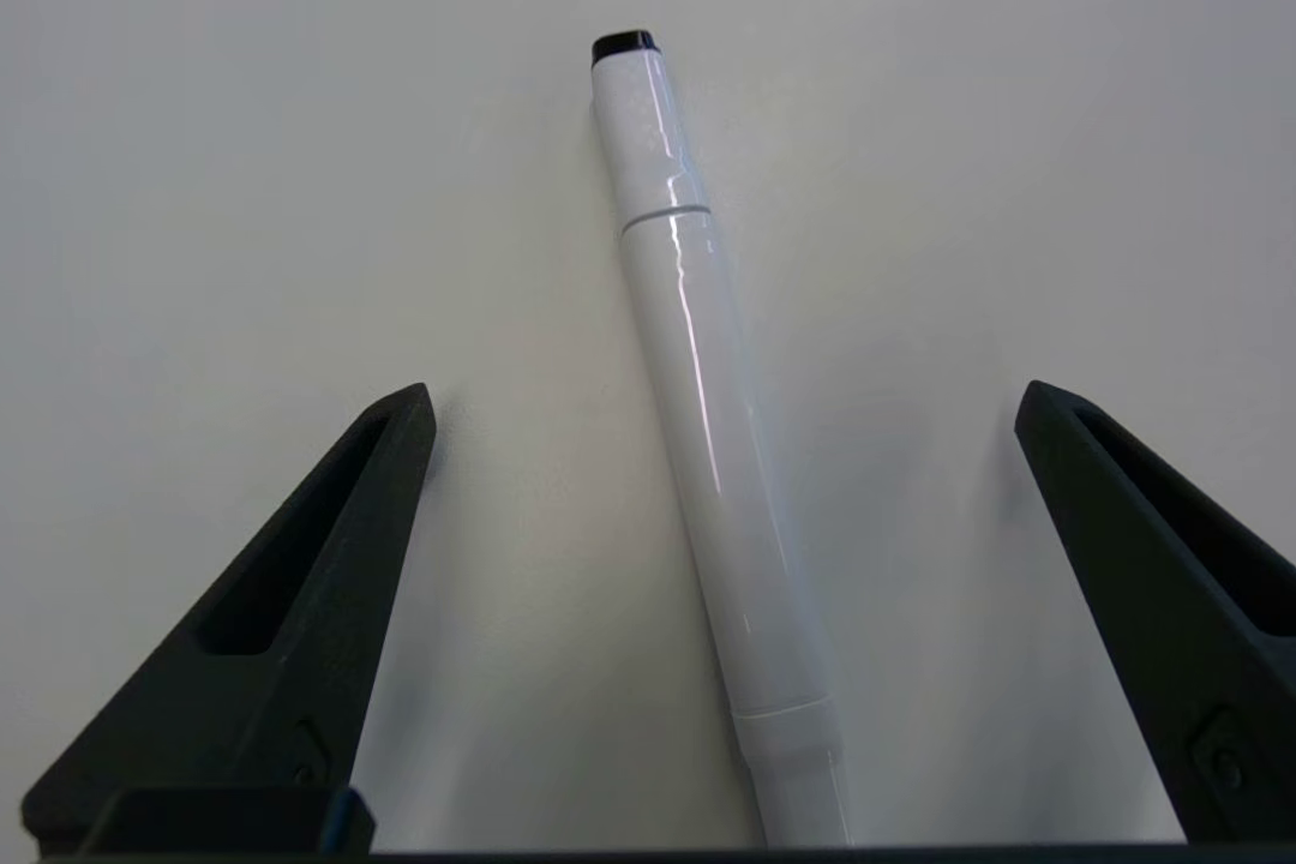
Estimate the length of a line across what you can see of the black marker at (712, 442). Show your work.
Actual size ≈ 1.5 cm
Endpoints: (668, 453), (757, 432)
Apparent size = √((757 - 668)² + (453 - 432)²) = 91 px
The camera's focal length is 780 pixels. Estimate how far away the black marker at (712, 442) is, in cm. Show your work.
Depth = focal length · actual size / apparent size = 780 · 1.5 / 91 = 12.9 cm
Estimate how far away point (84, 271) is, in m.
0.138
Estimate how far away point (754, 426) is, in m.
0.126
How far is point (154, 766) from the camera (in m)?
0.062
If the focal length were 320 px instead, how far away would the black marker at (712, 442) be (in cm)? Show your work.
Depth = focal length · actual size / apparent size = 320 · 1.5 / 91 = 5.3 cm
